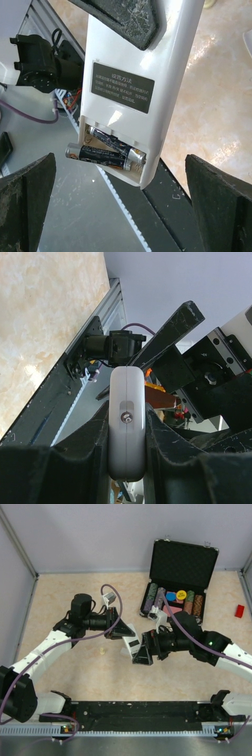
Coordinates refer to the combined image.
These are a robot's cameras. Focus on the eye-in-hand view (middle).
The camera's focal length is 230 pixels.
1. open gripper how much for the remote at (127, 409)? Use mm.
17mm
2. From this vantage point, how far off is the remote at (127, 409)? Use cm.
11cm
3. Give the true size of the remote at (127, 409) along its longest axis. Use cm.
5cm
